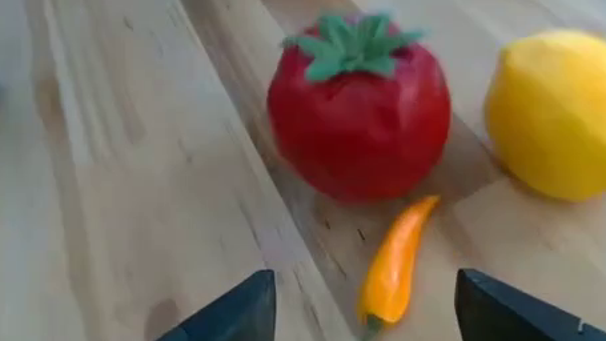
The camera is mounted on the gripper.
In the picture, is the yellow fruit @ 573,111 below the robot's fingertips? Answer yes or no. No.
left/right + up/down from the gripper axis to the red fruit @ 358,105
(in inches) 0.1 in to the left / 1.6 in up.
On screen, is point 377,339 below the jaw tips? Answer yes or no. Yes.
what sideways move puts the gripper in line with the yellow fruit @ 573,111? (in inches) 2.6 in to the right.
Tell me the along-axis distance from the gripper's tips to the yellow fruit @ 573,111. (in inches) About 1.7 in.
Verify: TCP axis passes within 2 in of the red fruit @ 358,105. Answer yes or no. Yes.
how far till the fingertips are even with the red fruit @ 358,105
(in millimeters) About 37 mm.
